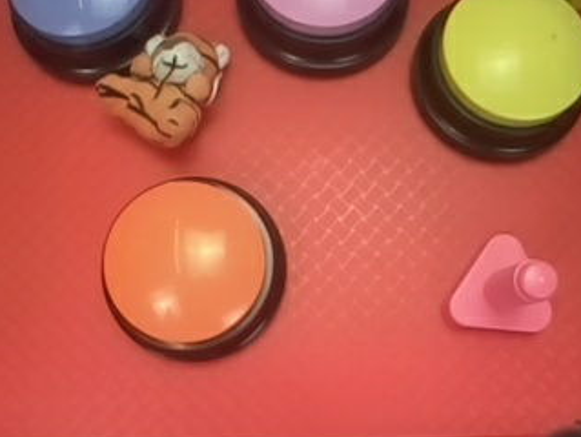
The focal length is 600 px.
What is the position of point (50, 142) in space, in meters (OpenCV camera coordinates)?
(-0.122, -0.039, 0.313)

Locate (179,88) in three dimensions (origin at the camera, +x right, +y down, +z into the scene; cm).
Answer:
(-5.1, -6.0, 28.8)

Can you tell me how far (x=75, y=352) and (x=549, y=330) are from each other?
233mm

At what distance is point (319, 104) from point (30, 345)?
0.19 metres

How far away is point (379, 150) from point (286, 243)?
67 mm

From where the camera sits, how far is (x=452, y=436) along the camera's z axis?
276 mm

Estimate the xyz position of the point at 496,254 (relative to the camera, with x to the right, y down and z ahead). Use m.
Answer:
(0.100, 0.016, 0.291)

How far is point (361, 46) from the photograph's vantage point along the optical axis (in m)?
0.31

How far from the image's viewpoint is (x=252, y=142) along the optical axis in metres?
0.31

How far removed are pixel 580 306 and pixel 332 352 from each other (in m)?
0.13

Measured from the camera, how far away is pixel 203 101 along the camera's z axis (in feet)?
0.96

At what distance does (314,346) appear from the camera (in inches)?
11.32

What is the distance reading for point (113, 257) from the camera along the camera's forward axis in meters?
0.27

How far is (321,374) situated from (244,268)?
0.217 ft

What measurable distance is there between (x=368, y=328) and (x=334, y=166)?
83 mm

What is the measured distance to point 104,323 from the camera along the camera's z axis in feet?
0.96

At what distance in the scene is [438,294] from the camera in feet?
0.96

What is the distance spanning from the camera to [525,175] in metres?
0.30
